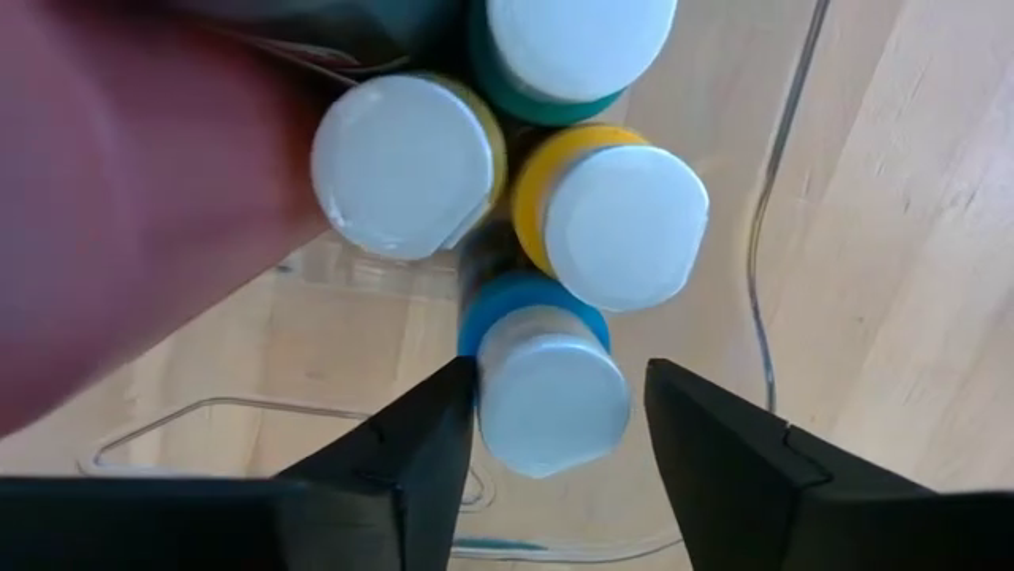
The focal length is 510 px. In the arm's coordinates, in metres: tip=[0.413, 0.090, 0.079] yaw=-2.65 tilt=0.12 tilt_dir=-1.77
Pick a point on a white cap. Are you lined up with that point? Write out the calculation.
White cap: at (547, 389)
Going straight down, the gripper lands at: (559, 380)
Offset right in the image ≈ -0.006 m
Offset up in the image ≈ 0.009 m
Image right, in the arm's axes = (cos(yaw), sin(yaw)) = (cos(-2.65), sin(-2.65)) = (-0.882, -0.472)
Image up, in the arm's axes = (-sin(yaw), cos(yaw)) = (0.472, -0.882)
Move = offset right × image right + offset up × image up = -0.006 × (-0.882, -0.472) + 0.009 × (0.472, -0.882) = (0.010, -0.005) m
Target = tip + move = (0.413, 0.090) + (0.010, -0.005) = (0.423, 0.085) m
Distance to move = √(0.010² + (-0.005)²) = 0.011 m
Lined up (within 0.02 m)? 0.011 < 0.02, so yes
